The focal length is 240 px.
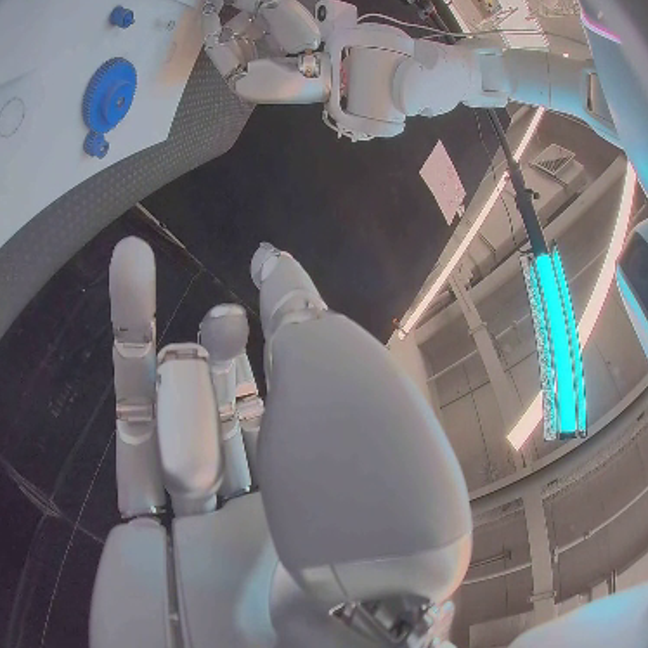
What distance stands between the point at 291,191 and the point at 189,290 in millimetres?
530

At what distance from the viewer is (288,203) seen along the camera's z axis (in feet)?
3.06

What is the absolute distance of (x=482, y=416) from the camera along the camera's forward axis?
2270 mm

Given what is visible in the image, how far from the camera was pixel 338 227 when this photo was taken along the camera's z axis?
3.373ft

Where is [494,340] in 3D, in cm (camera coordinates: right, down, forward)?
(197.8, 11.1, 233.8)

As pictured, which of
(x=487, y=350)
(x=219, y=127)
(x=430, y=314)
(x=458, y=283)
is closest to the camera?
(x=219, y=127)

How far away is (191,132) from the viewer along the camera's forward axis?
1.124ft

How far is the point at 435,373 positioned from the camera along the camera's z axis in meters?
2.82

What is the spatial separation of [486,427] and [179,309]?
2.91 meters

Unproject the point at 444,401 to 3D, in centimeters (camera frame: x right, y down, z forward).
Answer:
(150.6, 73.0, 265.0)

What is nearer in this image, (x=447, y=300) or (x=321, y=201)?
(x=321, y=201)

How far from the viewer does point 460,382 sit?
2608 mm

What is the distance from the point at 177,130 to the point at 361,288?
96.1cm

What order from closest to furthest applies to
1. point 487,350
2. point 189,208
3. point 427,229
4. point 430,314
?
point 189,208, point 427,229, point 487,350, point 430,314

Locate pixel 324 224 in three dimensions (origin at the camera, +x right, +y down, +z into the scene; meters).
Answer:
(0.009, -0.351, 1.005)

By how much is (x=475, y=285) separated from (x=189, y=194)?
3193mm

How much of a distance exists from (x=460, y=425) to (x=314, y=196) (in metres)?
2.57

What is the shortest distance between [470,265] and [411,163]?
7.923ft

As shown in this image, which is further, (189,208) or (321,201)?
(321,201)

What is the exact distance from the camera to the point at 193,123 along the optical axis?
1.076 feet

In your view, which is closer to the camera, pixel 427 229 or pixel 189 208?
pixel 189 208

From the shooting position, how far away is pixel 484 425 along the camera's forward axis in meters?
2.21

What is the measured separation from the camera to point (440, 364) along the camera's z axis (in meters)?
2.82
